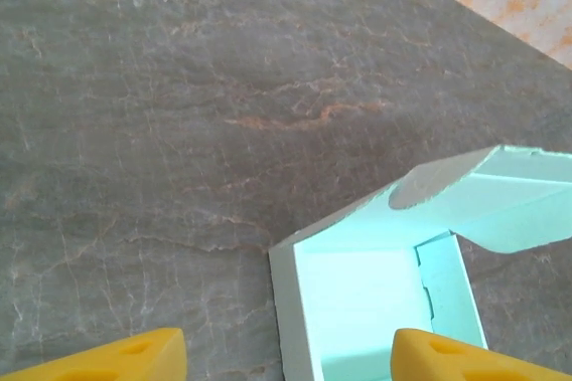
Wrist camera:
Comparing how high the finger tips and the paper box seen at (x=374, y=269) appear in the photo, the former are lower.
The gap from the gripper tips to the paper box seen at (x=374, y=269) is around 24.0 centimeters.
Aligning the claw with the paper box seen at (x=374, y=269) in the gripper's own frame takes 7.0 centimeters right and 11.9 centimeters down.
